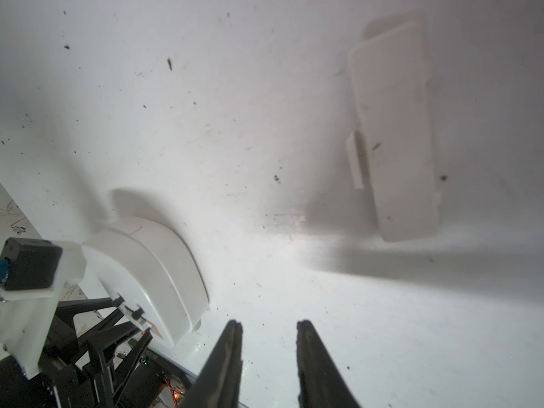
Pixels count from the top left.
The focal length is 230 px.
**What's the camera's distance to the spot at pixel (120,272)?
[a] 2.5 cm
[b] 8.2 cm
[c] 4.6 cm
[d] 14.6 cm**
d

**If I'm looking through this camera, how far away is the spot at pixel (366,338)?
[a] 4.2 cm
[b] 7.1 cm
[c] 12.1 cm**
c

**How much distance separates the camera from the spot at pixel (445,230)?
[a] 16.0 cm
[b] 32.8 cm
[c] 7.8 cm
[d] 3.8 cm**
c

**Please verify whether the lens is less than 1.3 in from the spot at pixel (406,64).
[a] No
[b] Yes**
a

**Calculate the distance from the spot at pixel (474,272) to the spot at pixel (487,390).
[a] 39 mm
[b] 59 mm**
b

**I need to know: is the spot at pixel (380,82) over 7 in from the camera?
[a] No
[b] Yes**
a

